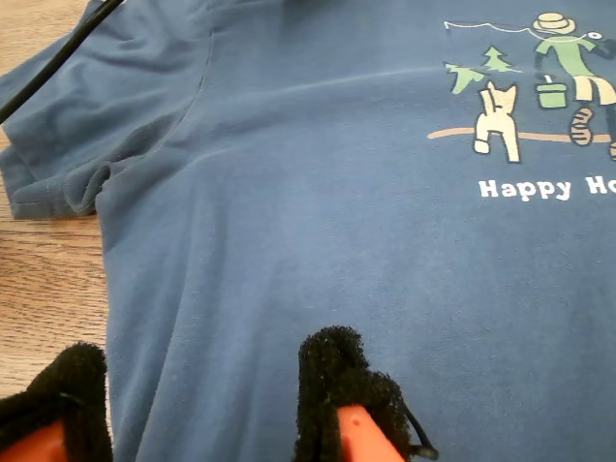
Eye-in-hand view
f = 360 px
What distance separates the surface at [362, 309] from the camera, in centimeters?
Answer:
15.5 cm
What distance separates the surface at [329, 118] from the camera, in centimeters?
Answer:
19.4 cm
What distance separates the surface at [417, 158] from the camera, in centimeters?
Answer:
18.6 cm
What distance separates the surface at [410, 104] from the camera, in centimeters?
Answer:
19.6 cm
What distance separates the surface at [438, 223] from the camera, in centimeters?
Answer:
17.2 cm
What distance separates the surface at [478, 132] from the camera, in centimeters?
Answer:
18.9 cm
